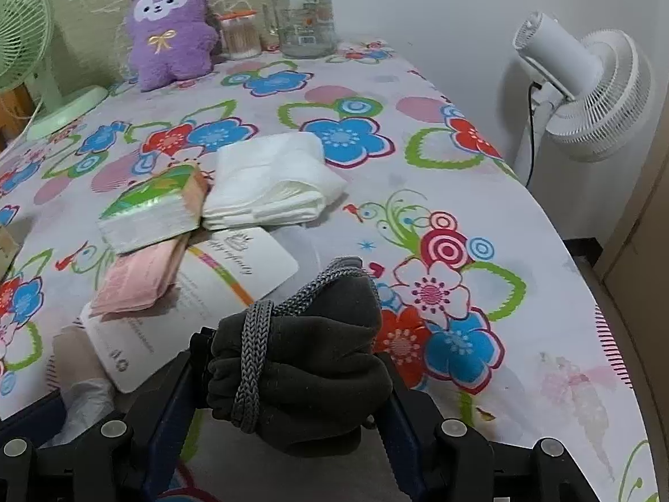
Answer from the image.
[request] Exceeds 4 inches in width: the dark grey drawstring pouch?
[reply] Nope
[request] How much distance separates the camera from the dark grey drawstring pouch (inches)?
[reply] 3.7 inches
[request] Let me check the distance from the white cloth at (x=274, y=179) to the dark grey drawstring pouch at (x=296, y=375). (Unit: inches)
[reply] 4.7 inches
